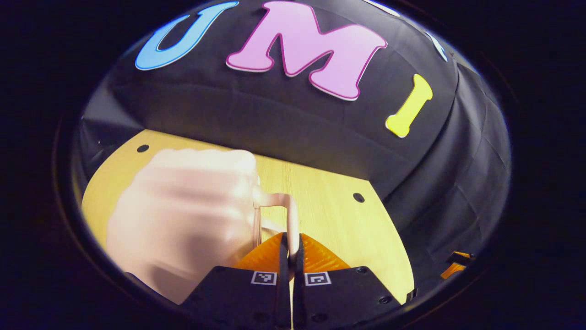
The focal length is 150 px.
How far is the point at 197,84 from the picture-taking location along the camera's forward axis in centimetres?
28.6

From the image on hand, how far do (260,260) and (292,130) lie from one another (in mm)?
416

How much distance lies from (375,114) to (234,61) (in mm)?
450

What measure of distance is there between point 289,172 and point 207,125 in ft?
1.134

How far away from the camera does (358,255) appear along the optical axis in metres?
0.334

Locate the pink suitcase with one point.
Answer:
(183, 220)

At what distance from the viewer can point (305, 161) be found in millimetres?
557

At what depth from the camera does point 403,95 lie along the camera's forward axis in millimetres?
328

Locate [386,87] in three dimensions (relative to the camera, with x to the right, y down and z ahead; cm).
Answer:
(29.2, -28.2, 31.7)

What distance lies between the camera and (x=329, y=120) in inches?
16.32

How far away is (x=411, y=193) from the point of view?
635 millimetres

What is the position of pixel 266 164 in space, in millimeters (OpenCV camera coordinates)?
(-91, -12, 520)

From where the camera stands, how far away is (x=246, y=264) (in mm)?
76

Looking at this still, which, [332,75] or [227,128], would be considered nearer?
[332,75]

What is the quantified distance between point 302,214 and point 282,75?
0.435 meters

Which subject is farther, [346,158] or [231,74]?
[346,158]

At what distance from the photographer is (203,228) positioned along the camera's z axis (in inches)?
5.40

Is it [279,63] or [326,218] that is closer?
[279,63]
